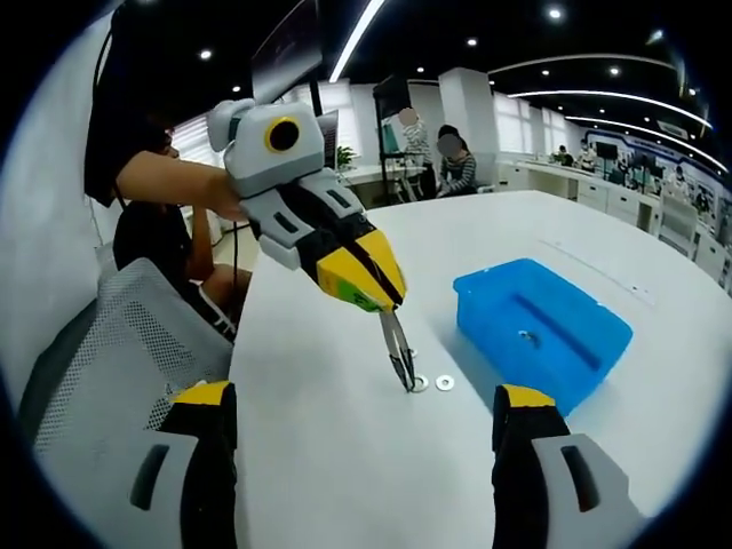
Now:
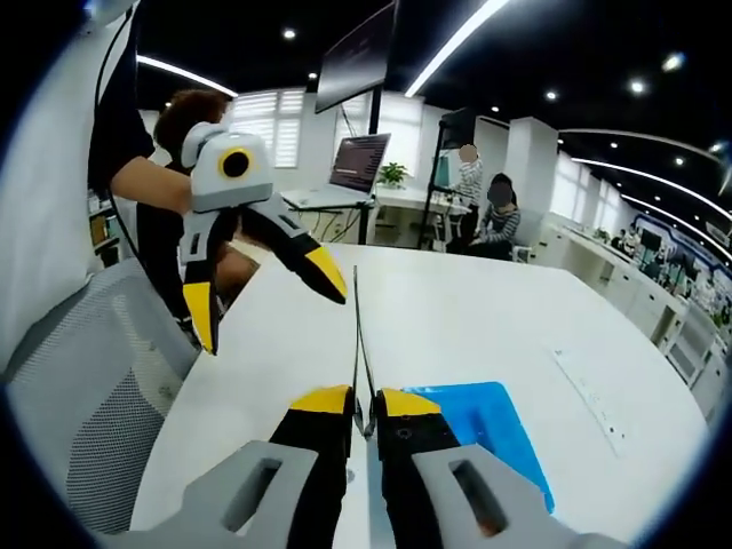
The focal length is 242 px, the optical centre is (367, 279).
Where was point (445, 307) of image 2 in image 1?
[444, 235]
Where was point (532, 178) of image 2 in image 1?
[474, 124]
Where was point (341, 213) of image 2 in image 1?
hidden
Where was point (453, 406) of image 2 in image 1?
[498, 290]
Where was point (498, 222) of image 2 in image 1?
[455, 171]
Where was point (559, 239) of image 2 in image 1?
[518, 172]
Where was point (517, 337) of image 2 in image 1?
[517, 241]
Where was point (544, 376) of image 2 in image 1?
[555, 261]
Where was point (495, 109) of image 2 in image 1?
[421, 69]
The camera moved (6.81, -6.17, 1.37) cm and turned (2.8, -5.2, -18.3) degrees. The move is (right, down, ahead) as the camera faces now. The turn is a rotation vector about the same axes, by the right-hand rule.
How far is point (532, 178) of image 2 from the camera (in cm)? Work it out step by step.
In image 1: (474, 124)
Lens distortion: too large to triangulate
Estimated depth ~ 310.5 cm
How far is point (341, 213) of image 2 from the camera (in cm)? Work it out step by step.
In image 1: hidden, so can't triangulate
Estimated depth ~ 357.5 cm
